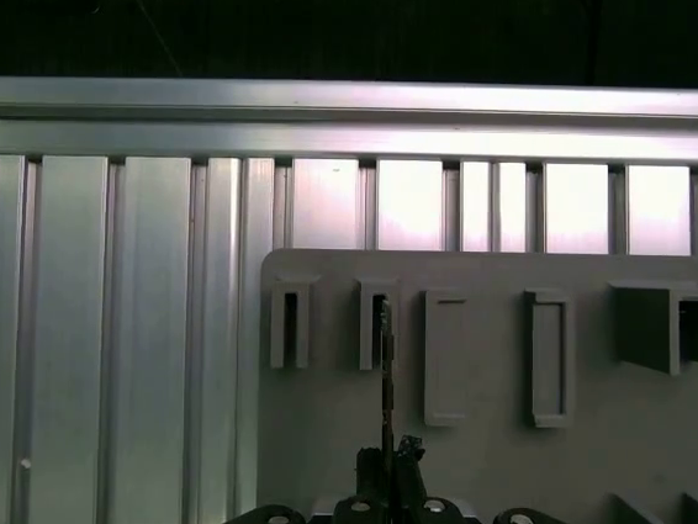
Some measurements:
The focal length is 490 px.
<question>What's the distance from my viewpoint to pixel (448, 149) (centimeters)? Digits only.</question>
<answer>22.7</answer>
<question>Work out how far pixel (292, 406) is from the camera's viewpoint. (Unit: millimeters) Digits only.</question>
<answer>218</answer>
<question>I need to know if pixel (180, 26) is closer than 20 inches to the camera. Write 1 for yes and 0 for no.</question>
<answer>0</answer>
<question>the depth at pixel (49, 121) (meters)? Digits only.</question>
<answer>0.227</answer>
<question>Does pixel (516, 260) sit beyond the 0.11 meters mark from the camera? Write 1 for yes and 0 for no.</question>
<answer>1</answer>
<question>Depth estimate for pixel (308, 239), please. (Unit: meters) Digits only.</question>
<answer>0.226</answer>
